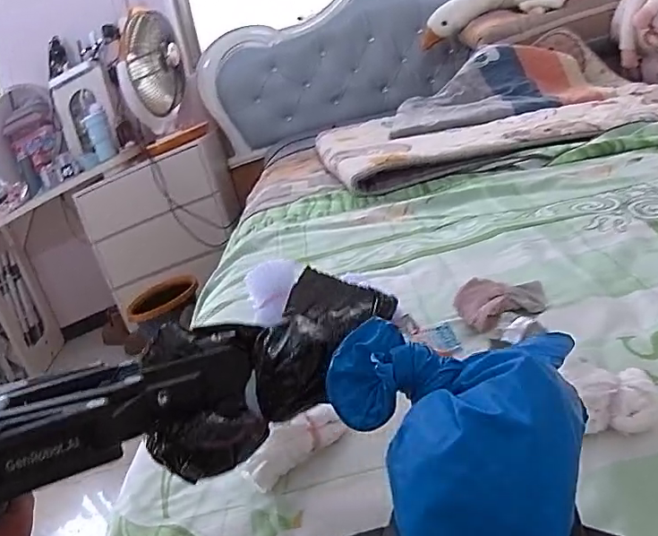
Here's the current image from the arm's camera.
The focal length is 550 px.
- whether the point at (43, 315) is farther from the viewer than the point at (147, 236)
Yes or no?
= yes
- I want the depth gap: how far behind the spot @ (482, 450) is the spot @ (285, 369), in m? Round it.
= 0.1
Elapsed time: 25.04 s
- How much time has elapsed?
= 25.04 seconds
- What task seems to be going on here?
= Someone seems to be using a hand-held gripper to tidy up small cloth items scattered on a bed.
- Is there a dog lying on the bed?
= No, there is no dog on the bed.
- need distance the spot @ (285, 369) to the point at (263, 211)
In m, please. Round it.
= 1.0
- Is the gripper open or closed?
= It's hard to tell, because the gripper's jaws can't be seen clearly.
